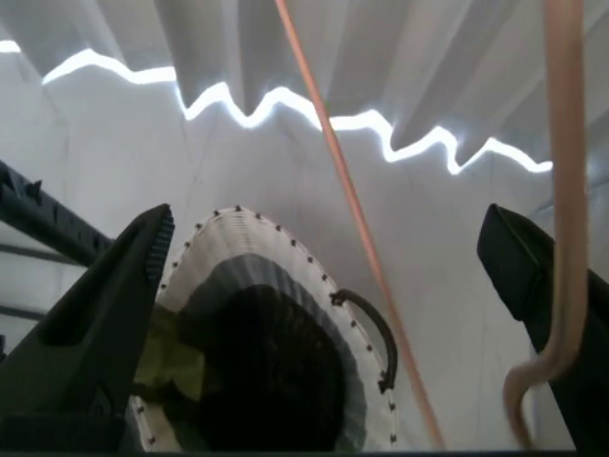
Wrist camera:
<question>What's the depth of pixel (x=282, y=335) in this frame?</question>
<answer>37.0 inches.</answer>
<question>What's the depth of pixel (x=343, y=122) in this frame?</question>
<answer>45.9 inches.</answer>
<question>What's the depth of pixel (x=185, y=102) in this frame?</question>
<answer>44.6 inches.</answer>
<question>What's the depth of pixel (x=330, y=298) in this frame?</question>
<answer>23.5 inches.</answer>
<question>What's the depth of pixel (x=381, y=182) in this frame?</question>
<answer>45.3 inches.</answer>
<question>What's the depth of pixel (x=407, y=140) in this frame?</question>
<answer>45.7 inches.</answer>
